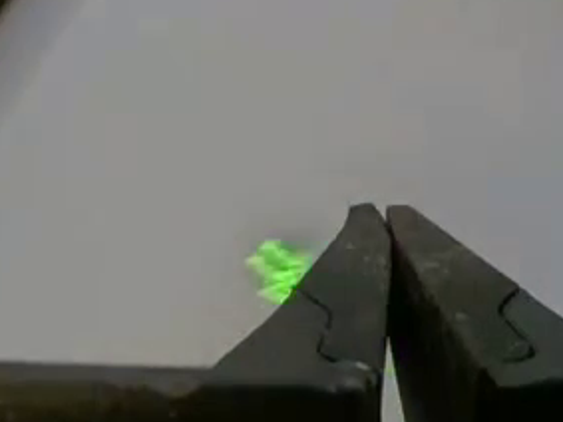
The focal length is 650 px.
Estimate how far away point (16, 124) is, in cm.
24.6
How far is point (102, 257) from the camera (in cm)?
23.6
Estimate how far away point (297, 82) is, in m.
0.23
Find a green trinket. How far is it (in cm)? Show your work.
Pixel: (279, 269)
Edges: (257, 292), (291, 245)
Span in the image = √((291 − 257)² + (292 − 245)²) = 58 px
True span ≈ 2.0 cm
Distance from the camera = focal length × true span ÷ span in the image = 650 × 2.0 ÷ 58 = 22.4 cm
